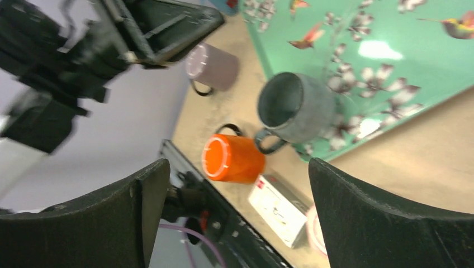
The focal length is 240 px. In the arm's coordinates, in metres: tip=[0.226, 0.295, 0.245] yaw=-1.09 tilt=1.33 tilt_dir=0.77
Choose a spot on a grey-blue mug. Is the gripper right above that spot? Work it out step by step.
Grey-blue mug: pixel (298, 116)
Where the gripper would land: (383, 187)
Offset right in the image ≈ -0.051 m
Offset up in the image ≈ 0.084 m
Image right, in the arm's axes = (cos(yaw), sin(yaw)) = (cos(-1.09), sin(-1.09)) = (0.462, -0.887)
Image up, in the arm's axes = (-sin(yaw), cos(yaw)) = (0.887, 0.462)
Move = offset right * image right + offset up * image up = -0.051 * (0.462, -0.887) + 0.084 * (0.887, 0.462) = (0.051, 0.084) m
Goal = tip + move = (0.226, 0.295) + (0.051, 0.084) = (0.277, 0.379) m
Length of the move = sqrt(0.051^2 + 0.084^2) = 0.098 m
Lined up (within 0.02 m)? 0.098 >= 0.02, so no
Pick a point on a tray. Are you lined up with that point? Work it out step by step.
Tray: pixel (389, 56)
Where the gripper would land: (383, 187)
Offset right in the image ≈ 0.038 m
Offset up in the image ≈ 0.164 m
Image right, in the arm's axes = (cos(yaw), sin(yaw)) = (cos(-1.09), sin(-1.09)) = (0.462, -0.887)
Image up, in the arm's axes = (-sin(yaw), cos(yaw)) = (0.887, 0.462)
Move = offset right * image right + offset up * image up = 0.038 * (0.462, -0.887) + 0.164 * (0.887, 0.462) = (0.163, 0.042) m
Goal = tip + move = (0.226, 0.295) + (0.163, 0.042) = (0.389, 0.337) m
Length of the move = sqrt(0.163^2 + 0.042^2) = 0.168 m
Lined up (within 0.02 m)? 0.168 >= 0.02, so no
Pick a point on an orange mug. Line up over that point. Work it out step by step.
Orange mug: pixel (232, 157)
Where the gripper would land: (383, 187)
Offset right in the image ≈ -0.195 m
Offset up in the image ≈ 0.059 m
Image right, in the arm's axes = (cos(yaw), sin(yaw)) = (cos(-1.09), sin(-1.09)) = (0.462, -0.887)
Image up, in the arm's axes = (-sin(yaw), cos(yaw)) = (0.887, 0.462)
Move = offset right * image right + offset up * image up = -0.195 * (0.462, -0.887) + 0.059 * (0.887, 0.462) = (-0.038, 0.200) m
Goal = tip + move = (0.226, 0.295) + (-0.038, 0.200) = (0.188, 0.495) m
Length of the move = sqrt((-0.038)^2 + 0.200^2) = 0.204 m
Lined up before moving (within 0.02 m)? 0.204 >= 0.02, so no
